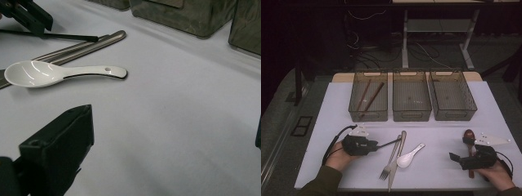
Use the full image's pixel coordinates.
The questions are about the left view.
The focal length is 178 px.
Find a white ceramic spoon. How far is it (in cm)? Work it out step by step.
Pixel: (41, 73)
Endpoints: (4, 74), (126, 74)
Size in the image = 126 - 4 = 122 px
True size ≈ 13.3 cm
Distance from the camera = focal length * true size / size in the image = 178 * 13.3 / 122 = 19.4 cm
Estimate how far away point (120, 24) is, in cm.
28.2
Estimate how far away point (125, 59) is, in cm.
21.7
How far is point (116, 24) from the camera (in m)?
0.281
